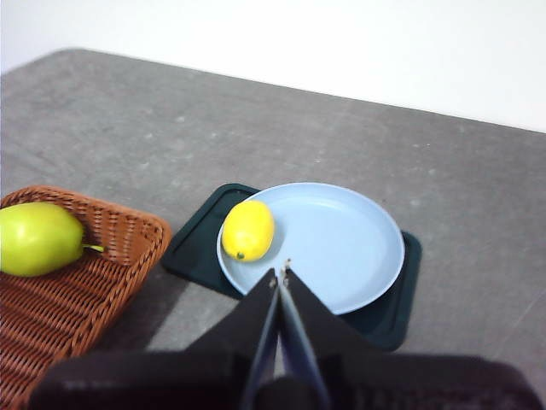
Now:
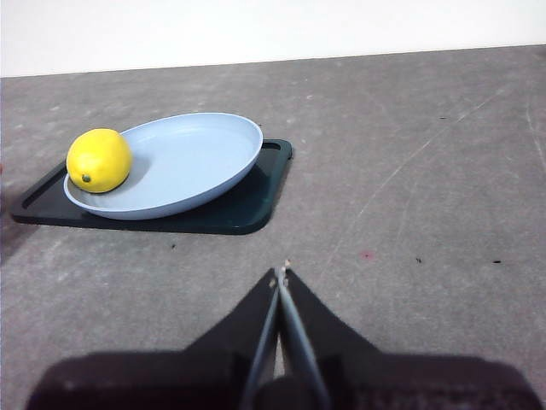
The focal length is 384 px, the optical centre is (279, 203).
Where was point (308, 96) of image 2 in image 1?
[431, 171]
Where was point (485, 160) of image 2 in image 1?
out of view
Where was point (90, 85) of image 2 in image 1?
[210, 95]
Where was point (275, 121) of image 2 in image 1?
[398, 199]
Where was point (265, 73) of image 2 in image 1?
[384, 123]
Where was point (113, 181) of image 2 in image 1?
[259, 257]
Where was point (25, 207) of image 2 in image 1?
[173, 253]
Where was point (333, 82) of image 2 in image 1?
[456, 156]
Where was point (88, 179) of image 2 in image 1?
[241, 257]
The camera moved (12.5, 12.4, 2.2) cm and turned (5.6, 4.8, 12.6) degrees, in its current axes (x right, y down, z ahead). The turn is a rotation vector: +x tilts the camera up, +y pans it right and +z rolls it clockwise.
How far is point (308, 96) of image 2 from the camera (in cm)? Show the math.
In image 1: (431, 171)
Lens distortion: small
Corrected for the turn = (431, 171) rotated by (-5.6, -4.8, -12.6) degrees = (388, 181)
Shift in y = 181 − 96 = 85 px
Pixels from centre = 181 − 203 = -22 px
Depth = (focal length × move down − pixels from centre × move ahead) ÷ shift = (384 × 12.4 − (-22) × 2.2) ÷ 85 = (4761.6 − (-48.4)) ÷ 85 = 4810 ÷ 85 = 56.6 cm
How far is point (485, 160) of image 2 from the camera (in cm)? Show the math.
In image 1: out of view, so can't triangulate
Depth ≈ 37.7 cm
